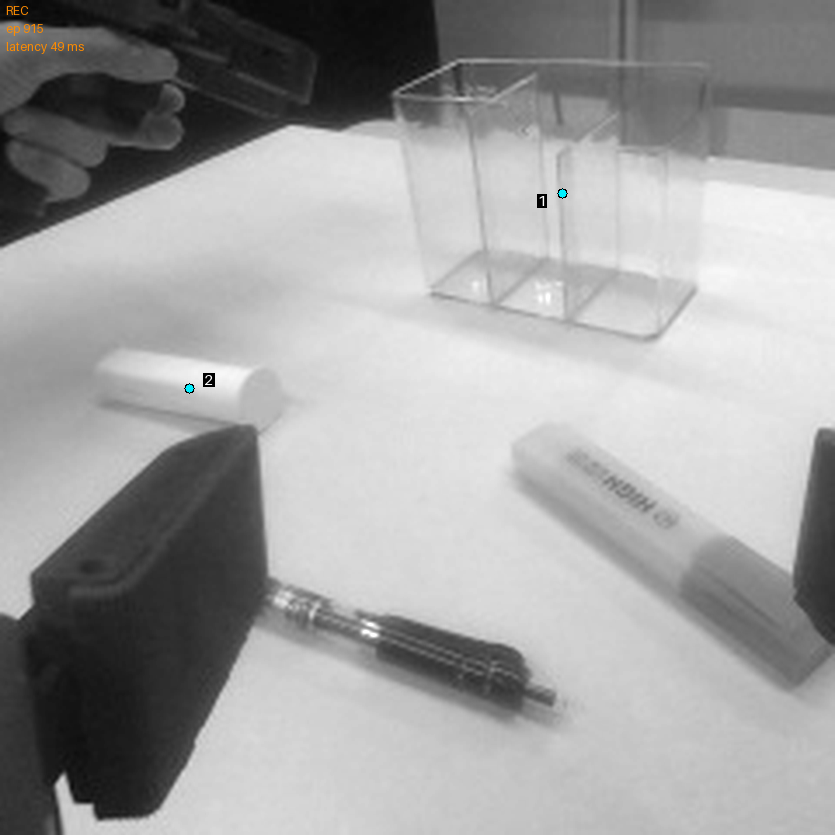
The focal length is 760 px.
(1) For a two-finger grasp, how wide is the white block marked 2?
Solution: 0.9 inches
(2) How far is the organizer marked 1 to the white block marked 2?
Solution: 6.9 inches
